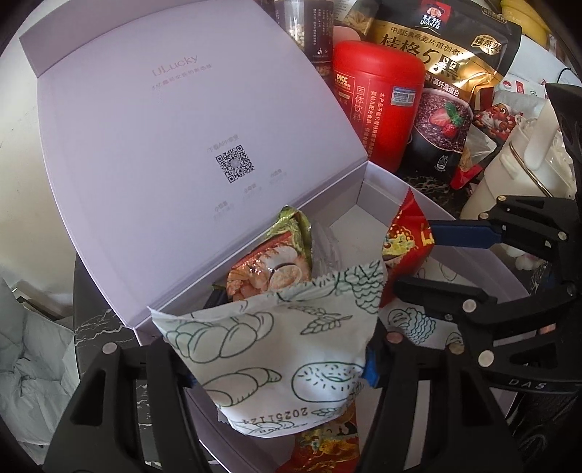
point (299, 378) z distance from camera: 66 mm
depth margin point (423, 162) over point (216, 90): 129 mm
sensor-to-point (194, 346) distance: 63 mm
